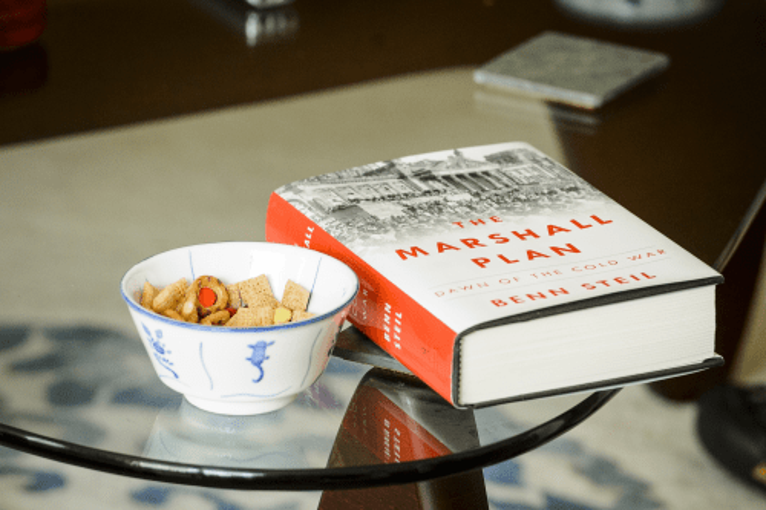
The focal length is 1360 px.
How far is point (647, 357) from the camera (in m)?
0.65
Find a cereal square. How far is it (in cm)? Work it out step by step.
Pixel: (252, 317)
Endpoints: (227, 322), (273, 314)
Apparent size = sqrt((273 - 227)^2 + (322 - 314)^2) = 47 px
Actual size: about 2.1 cm
Depth = focal length * actual size / apparent size = 1360 * 2.1 / 47 = 60.8 cm
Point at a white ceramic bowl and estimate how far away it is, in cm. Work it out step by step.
Pixel: (242, 349)
Endpoints: (141, 337), (346, 313)
Apparent size = sqrt((346 - 141)^2 + (337 - 313)^2) = 206 px
Actual size: about 9.3 cm
Depth = focal length * actual size / apparent size = 1360 * 9.3 / 206 = 61.4 cm
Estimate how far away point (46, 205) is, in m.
0.89
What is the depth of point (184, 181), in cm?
94.8
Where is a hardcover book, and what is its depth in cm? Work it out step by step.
Pixel: (506, 274)
Endpoints: (270, 204), (714, 333)
Apparent size = sqrt((714 - 270)^2 + (333 - 204)^2) = 462 px
Actual size: about 22.2 cm
Depth = focal length * actual size / apparent size = 1360 * 22.2 / 462 = 65.4 cm
